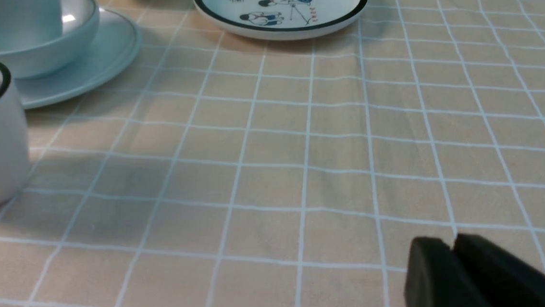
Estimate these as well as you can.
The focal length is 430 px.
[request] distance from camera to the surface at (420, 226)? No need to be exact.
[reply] Approx. 28 centimetres.
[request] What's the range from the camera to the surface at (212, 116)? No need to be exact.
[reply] Approx. 36 centimetres.
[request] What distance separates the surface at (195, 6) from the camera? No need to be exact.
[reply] Approx. 47 centimetres.
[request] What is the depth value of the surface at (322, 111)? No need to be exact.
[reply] Approx. 36 centimetres.
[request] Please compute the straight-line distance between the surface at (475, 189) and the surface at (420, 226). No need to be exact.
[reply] Approx. 6 centimetres.
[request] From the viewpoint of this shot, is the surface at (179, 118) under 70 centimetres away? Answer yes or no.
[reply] Yes.
